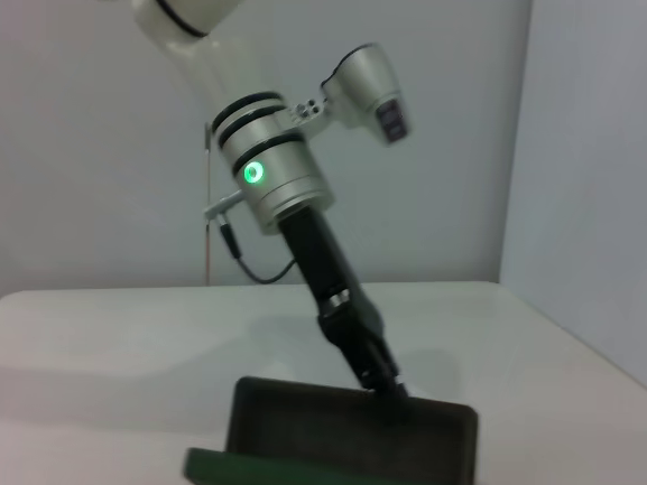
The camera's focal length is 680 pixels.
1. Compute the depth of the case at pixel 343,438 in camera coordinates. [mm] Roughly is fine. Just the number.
421
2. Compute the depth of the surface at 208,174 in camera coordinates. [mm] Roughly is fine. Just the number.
724
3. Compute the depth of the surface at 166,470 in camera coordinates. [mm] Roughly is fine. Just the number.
449
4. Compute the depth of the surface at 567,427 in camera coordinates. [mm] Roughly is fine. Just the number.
544
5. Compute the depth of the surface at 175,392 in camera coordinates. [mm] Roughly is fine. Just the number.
541
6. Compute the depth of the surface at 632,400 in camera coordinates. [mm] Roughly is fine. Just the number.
594
